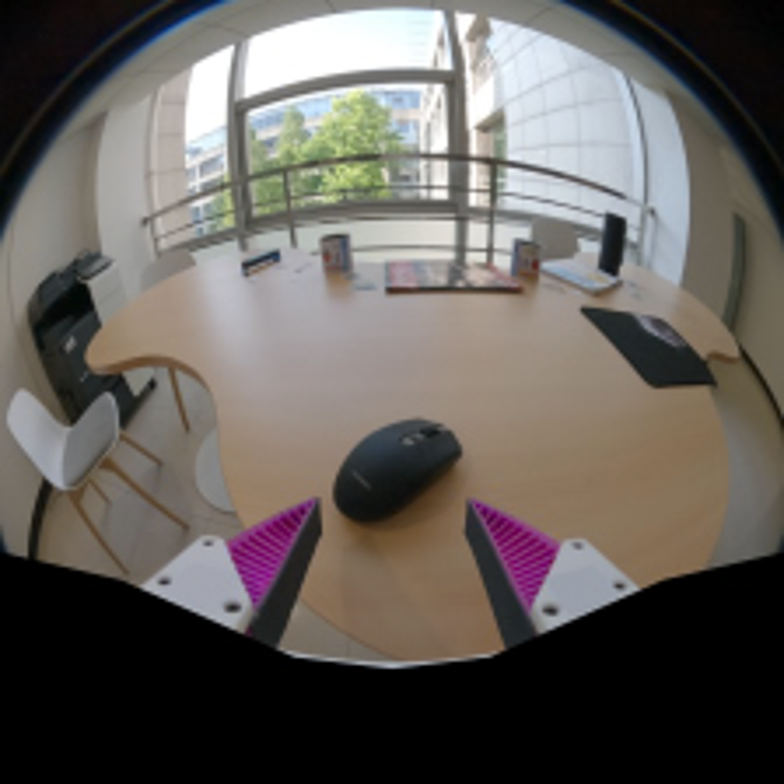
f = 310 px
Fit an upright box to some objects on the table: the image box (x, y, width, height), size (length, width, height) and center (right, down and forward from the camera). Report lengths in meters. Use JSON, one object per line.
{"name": "black computer mouse", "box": [332, 420, 130, 102], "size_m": [0.103, 0.051, 0.037], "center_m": [0.004, 0.059, 0.227]}

